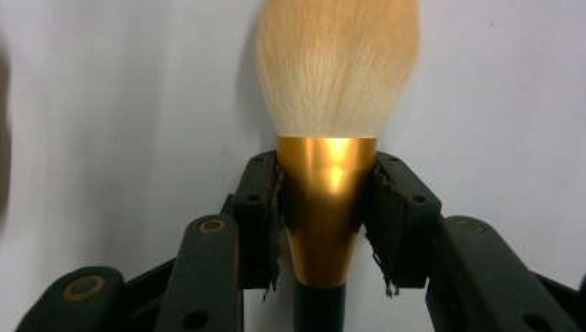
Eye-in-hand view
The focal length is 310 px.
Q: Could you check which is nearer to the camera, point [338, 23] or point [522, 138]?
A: point [338, 23]
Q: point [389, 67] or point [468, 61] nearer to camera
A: point [389, 67]
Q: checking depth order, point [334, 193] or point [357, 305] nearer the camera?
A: point [334, 193]
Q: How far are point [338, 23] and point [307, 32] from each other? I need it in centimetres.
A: 0.7
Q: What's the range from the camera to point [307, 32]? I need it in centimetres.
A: 6.9
